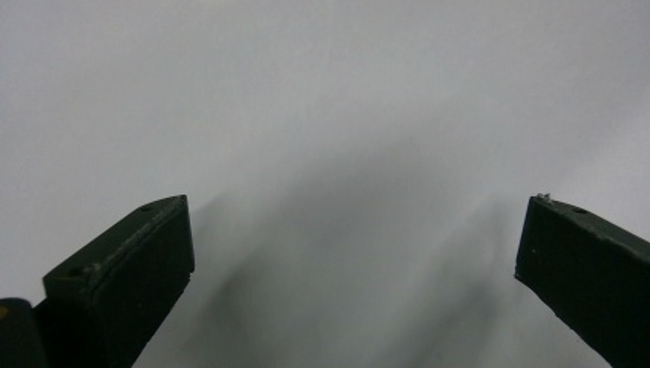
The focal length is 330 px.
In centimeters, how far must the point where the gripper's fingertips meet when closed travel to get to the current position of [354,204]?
1.3

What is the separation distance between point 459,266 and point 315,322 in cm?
5.3

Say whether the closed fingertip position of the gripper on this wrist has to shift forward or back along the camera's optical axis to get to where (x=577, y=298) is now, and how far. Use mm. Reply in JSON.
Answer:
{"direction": "back", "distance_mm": 39}

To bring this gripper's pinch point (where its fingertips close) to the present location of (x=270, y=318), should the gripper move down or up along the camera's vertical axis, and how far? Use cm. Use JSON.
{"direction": "down", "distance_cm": 3.7}

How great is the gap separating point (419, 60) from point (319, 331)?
12.3cm

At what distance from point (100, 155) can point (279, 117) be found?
3.04 inches

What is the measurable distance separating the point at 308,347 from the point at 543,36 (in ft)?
0.565

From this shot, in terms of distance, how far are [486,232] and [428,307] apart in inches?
1.37

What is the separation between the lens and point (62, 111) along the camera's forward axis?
0.150 m

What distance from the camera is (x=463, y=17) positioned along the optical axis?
16.4 cm

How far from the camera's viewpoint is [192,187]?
13.2 cm

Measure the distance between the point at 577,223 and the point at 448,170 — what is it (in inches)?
2.29

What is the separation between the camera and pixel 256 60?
157 millimetres

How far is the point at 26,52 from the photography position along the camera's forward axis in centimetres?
16.6

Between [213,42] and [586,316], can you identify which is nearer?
[586,316]

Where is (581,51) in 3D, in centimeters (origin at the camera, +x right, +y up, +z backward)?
(11.8, 6.1, -15.2)

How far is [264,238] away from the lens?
122mm

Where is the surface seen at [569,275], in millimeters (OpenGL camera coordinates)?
(56, -21, -76)

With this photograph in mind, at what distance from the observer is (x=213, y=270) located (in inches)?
4.65

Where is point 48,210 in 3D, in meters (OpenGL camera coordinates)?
(-0.109, -0.010, -0.130)

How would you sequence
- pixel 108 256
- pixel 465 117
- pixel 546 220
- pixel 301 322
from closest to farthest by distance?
pixel 108 256
pixel 546 220
pixel 301 322
pixel 465 117

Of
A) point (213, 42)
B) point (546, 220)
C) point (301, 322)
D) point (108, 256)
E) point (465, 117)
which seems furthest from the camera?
point (213, 42)

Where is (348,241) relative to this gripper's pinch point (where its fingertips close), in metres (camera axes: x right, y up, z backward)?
(-0.001, -0.013, -0.007)

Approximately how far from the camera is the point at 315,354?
0.106 metres

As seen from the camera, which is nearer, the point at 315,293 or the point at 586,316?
the point at 586,316

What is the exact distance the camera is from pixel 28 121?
0.486 ft
